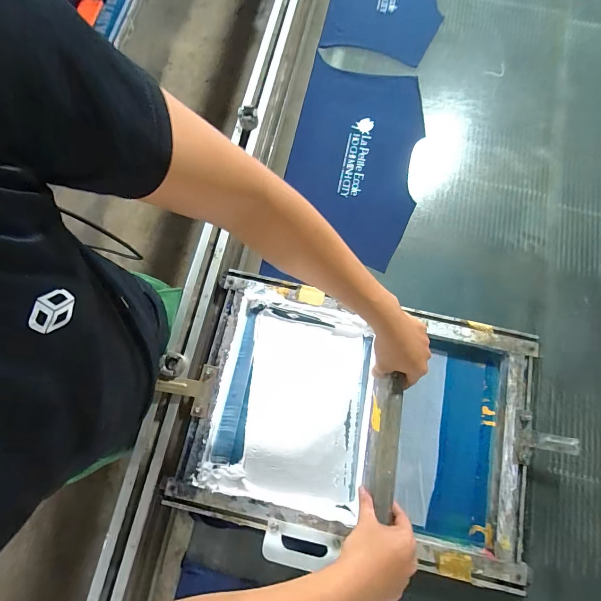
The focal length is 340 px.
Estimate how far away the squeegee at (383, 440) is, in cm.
49.3
